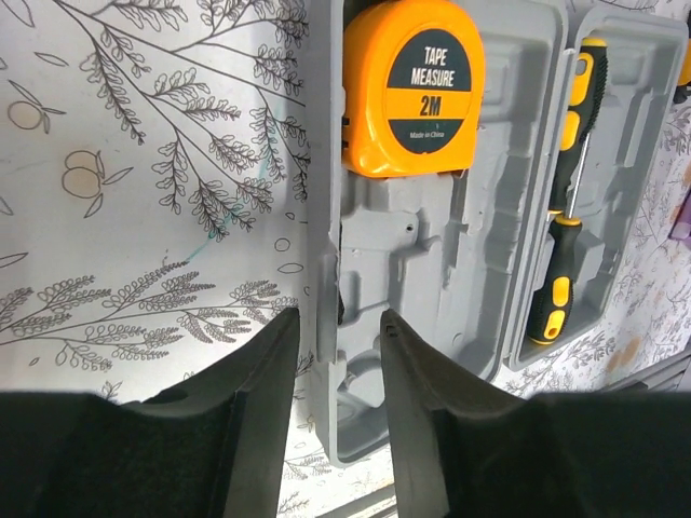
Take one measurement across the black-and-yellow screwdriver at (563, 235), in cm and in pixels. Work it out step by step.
Physical size ≈ 17.4 cm
Edge pixels: (544, 344), (600, 40)
Size in the image = √((600 - 544)² + (344 - 40)²) = 309 px
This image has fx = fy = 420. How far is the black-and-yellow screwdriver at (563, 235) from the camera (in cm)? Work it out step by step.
Depth = focal length × physical size / size in the image = 420 × 17.4 / 309 = 23.7 cm
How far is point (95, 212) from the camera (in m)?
0.122
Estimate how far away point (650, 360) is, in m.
0.535
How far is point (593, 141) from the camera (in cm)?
23.3
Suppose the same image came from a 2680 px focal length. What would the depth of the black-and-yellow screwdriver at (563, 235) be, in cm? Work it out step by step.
Depth = focal length × physical size / size in the image = 2680 × 17.4 / 309 = 150.9 cm
